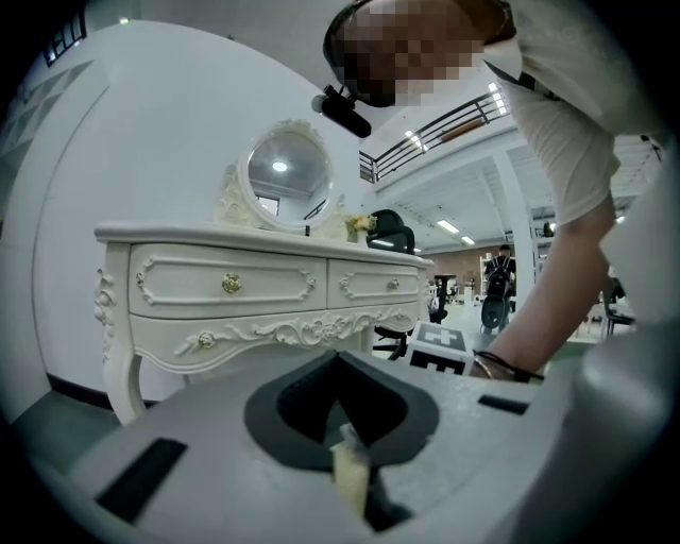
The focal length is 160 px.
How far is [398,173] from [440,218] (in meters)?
2.239

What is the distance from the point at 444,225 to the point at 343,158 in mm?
4509

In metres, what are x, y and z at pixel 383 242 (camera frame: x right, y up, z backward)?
(0.292, 0.191, -1.001)

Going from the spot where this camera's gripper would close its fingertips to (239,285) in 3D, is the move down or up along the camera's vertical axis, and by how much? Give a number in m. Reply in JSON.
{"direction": "up", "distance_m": 0.032}

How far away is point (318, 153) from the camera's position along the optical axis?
84.0 cm

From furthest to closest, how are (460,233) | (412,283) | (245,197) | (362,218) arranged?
(460,233) → (362,218) → (245,197) → (412,283)

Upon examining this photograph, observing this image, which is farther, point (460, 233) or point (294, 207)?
point (460, 233)

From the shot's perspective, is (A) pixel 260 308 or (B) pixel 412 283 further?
(B) pixel 412 283

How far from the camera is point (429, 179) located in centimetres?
226.6

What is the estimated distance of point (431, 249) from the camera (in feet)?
17.659

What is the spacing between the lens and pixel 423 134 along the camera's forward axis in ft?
8.094

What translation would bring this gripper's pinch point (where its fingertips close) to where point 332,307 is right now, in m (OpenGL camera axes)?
(-0.022, -0.031, -0.265)

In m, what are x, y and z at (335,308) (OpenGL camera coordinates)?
(-0.006, -0.089, -0.382)

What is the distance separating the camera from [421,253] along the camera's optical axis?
570.1 cm

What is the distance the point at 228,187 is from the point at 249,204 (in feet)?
0.398

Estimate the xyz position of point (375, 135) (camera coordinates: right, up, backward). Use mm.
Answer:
(959, 3480, -3275)

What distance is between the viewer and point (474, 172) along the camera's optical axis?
6.074 ft

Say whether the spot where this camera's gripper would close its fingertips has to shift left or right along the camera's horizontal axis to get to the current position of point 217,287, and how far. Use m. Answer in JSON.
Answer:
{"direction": "left", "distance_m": 0.208}

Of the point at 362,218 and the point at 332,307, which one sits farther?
the point at 362,218

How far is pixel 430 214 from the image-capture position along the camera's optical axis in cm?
391.7

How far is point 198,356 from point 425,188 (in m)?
3.485

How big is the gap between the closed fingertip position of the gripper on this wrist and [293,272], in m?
0.239

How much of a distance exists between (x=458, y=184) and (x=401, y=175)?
3.804ft

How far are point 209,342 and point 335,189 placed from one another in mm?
899

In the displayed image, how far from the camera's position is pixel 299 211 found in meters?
0.777

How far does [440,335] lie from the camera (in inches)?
5.81

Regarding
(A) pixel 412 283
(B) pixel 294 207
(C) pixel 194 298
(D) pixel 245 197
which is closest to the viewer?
(C) pixel 194 298
